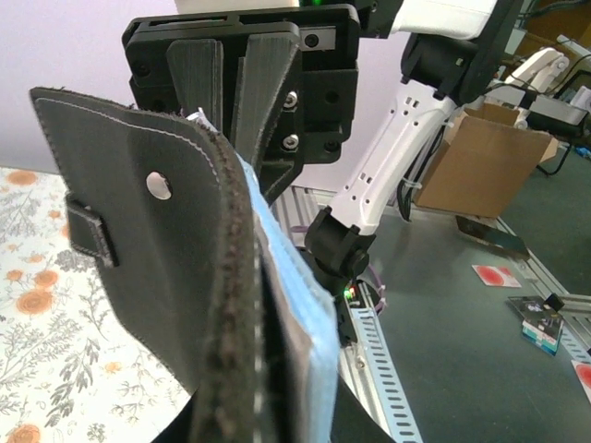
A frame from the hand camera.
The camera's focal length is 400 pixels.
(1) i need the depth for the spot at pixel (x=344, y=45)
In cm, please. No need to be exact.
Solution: Looks like 17 centimetres.
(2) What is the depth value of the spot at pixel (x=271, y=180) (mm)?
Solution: It's about 171 millimetres away.
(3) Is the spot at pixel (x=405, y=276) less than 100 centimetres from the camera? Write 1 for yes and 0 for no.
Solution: 1
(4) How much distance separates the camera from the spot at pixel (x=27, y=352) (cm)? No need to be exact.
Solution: The camera is 43 centimetres from the spot at pixel (x=27, y=352).
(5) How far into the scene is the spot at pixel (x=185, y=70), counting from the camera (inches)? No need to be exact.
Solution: Looks like 6 inches.
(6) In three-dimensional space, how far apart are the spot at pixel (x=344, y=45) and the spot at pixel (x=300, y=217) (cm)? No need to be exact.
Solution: Close to 63 centimetres.
